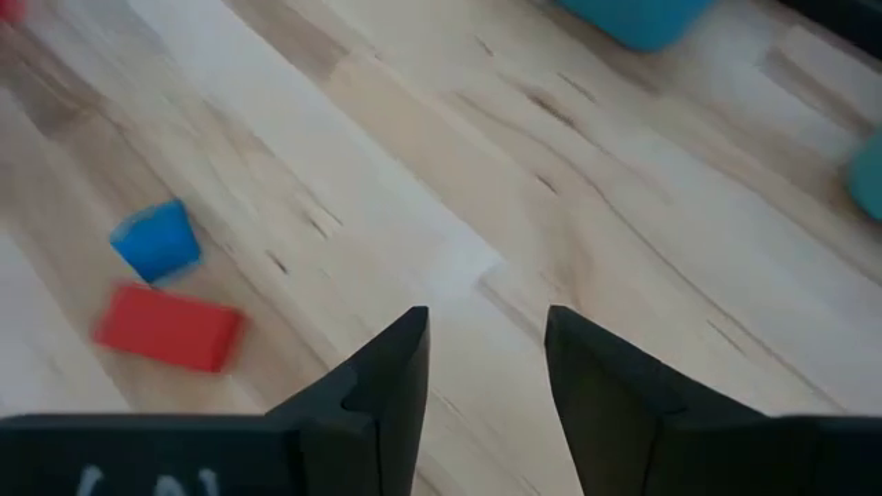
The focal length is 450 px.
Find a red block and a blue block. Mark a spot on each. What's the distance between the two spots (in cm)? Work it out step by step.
Red block: pixel (170, 328), depth ≈ 20.6 cm
Blue block: pixel (155, 240), depth ≈ 22.0 cm
Difference in the image plane ≈ 4.4 cm
Depth difference = 22.0 - 20.6 = 1.4 cm
Straight-line distance = √(difference in the image plane² + depth difference²) = √(4.4² + 1.4²) = 4.6 cm
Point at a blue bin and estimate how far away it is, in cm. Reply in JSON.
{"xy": [648, 22], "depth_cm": 23.0}
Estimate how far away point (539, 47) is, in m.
0.259
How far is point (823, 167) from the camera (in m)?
0.226
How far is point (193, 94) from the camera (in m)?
0.263
